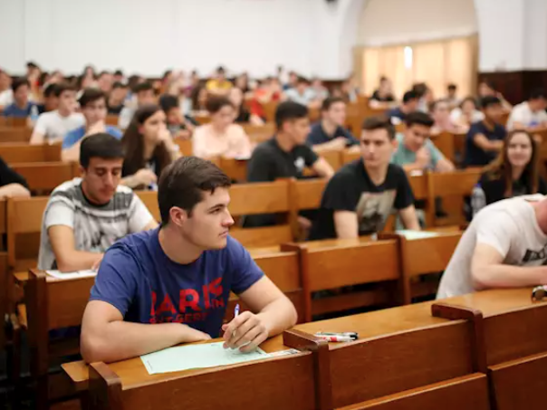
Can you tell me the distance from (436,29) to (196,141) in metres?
11.9

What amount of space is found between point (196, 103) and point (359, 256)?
8.00m

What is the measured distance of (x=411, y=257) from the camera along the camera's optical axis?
322 centimetres

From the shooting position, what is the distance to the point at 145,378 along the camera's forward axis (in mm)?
1582

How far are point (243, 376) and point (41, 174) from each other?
11.5 ft

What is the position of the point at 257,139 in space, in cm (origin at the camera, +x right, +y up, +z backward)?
(-17, 70, -802)

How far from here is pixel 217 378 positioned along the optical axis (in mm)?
1566

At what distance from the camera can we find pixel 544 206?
8.85ft

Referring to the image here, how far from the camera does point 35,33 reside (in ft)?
52.1

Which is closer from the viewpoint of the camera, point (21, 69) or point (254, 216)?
point (254, 216)

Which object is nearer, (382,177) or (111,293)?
(111,293)

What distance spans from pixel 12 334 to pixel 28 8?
46.2 feet

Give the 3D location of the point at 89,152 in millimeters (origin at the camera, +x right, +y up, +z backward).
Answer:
(-707, 202, -2887)

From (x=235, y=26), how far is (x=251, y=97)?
5856 millimetres

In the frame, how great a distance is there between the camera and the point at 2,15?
15601 millimetres

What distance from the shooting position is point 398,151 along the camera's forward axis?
18.2 feet

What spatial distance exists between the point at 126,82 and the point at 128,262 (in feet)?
40.5

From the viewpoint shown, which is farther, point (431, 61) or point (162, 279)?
point (431, 61)

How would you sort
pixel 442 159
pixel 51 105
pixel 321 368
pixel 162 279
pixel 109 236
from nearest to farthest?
1. pixel 321 368
2. pixel 162 279
3. pixel 109 236
4. pixel 442 159
5. pixel 51 105

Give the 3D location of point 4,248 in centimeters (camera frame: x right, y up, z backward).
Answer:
(-136, -22, -381)

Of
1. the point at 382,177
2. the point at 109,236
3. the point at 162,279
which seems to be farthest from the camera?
the point at 382,177

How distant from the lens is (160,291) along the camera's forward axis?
2.05 meters

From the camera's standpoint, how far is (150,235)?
2096 mm
